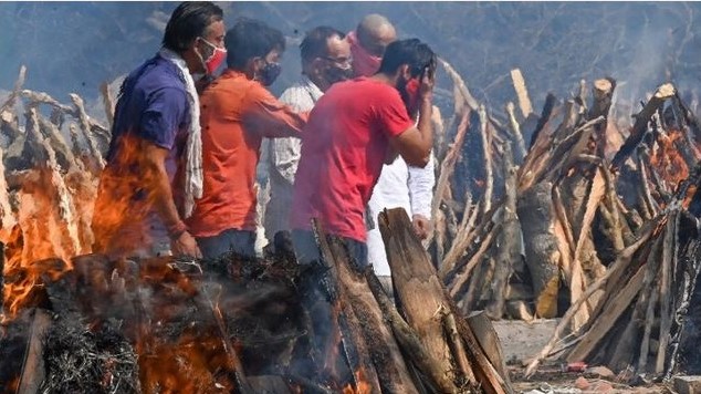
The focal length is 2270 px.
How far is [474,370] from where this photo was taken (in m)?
10.1

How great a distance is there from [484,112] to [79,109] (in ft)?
20.7

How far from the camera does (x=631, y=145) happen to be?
21.5 m

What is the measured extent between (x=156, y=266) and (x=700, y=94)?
139 ft

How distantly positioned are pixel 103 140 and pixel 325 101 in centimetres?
922

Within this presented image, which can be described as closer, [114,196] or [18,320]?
[18,320]

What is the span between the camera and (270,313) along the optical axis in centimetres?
954

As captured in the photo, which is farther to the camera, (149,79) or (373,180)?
(373,180)

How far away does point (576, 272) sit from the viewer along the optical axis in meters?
19.8

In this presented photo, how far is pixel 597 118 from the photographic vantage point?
68.8ft

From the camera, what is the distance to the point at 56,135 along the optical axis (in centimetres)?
2037

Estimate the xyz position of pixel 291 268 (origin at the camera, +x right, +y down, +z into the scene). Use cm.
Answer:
(-25, 31, 976)

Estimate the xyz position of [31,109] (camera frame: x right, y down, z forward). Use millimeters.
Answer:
(-2864, -789, 20422)

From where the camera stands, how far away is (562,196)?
21.0m

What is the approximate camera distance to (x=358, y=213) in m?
13.0

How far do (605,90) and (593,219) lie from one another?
48.6 inches

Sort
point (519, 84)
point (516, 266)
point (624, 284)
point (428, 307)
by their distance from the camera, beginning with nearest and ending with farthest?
point (428, 307), point (624, 284), point (516, 266), point (519, 84)

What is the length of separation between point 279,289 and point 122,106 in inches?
78.6

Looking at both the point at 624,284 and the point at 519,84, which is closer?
the point at 624,284

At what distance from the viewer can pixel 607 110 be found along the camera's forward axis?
2125 cm

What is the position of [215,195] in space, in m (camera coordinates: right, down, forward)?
(-0.72, -0.01, 12.01)

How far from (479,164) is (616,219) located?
594 centimetres

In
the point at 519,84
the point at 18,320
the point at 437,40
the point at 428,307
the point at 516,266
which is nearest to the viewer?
the point at 18,320
